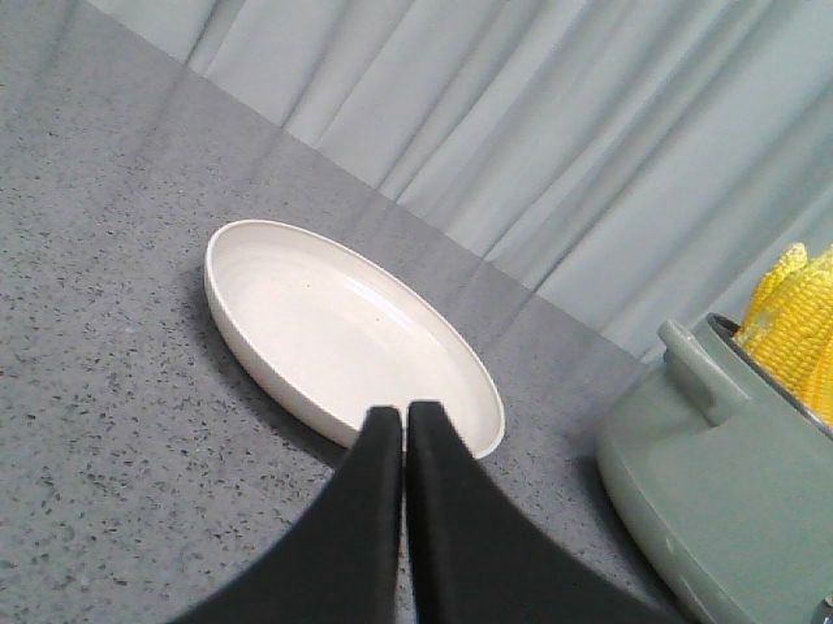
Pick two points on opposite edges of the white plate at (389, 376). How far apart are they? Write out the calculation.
Real span ≈ 18.4 cm
Opposite edges: (206, 254), (494, 446)
Span in pixels = √((494 - 206)² + (446 - 254)²) = 346 px
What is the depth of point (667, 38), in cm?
70.9
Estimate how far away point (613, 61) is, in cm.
72.6
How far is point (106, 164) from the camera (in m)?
0.410
